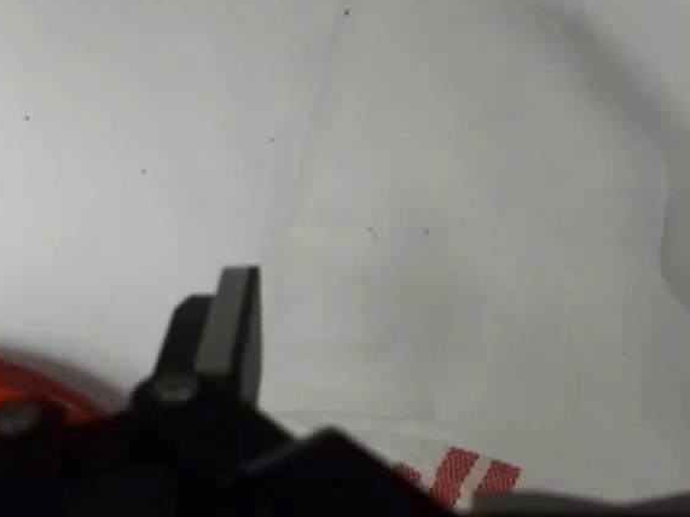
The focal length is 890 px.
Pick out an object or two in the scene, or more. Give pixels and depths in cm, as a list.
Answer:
- towel [476,247]: 30.1 cm

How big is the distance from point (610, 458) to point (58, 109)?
235 mm

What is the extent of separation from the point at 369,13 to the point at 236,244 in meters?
0.10

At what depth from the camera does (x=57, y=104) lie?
32.5 centimetres

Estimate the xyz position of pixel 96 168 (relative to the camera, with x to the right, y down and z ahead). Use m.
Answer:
(-0.092, -0.034, 0.326)

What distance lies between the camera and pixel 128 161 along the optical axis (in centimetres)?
32.5

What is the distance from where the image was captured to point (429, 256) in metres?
0.30

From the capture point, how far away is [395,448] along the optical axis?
1.045ft

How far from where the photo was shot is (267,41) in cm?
31.2

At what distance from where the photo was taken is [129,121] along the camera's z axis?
0.32 m

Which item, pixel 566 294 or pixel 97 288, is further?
pixel 97 288

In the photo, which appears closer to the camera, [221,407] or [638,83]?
[221,407]

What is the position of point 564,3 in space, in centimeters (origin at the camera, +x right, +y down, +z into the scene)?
(7.5, -8.8, 29.9)

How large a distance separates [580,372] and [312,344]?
0.09 metres

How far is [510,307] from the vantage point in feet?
0.99

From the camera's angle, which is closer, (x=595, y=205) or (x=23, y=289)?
(x=595, y=205)

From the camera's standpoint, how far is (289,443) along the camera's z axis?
0.330ft

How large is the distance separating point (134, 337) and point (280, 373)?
2.38 inches
